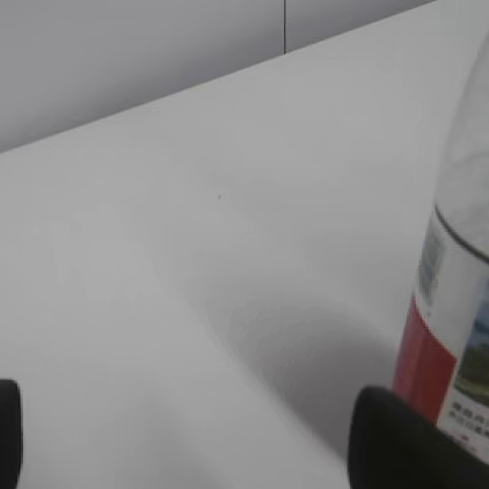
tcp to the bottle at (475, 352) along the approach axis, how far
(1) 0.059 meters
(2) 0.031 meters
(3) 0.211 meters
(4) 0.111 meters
2
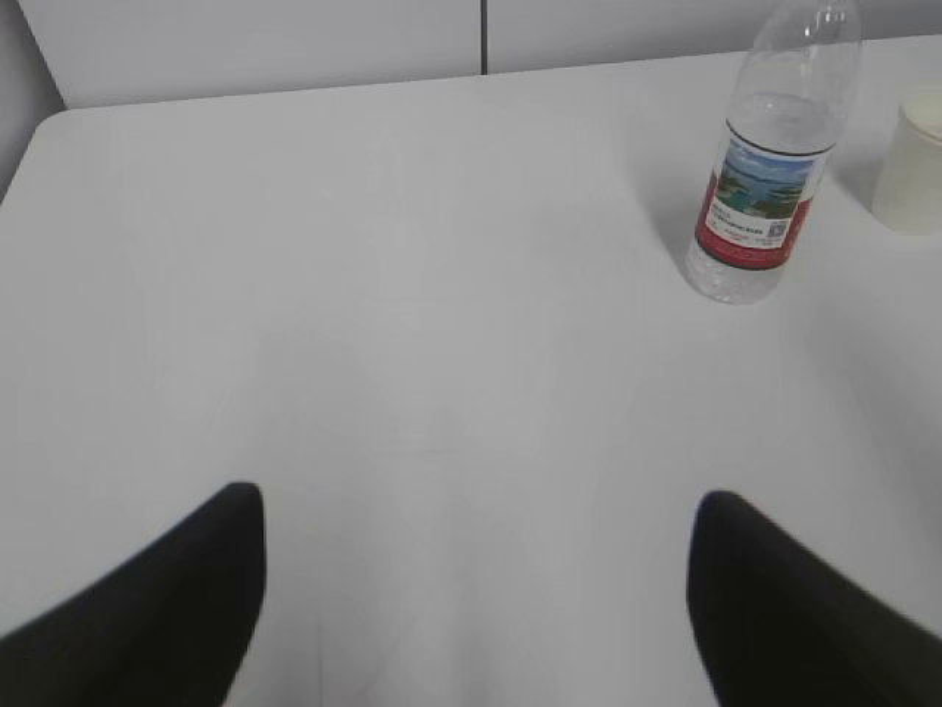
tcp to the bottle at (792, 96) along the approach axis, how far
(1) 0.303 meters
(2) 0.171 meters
1
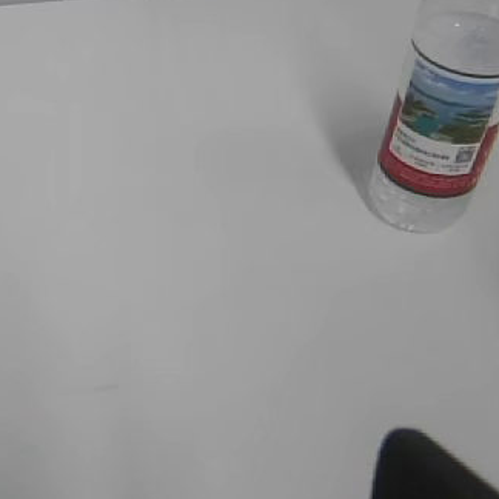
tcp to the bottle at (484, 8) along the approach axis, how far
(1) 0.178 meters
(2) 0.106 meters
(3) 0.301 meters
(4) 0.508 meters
3
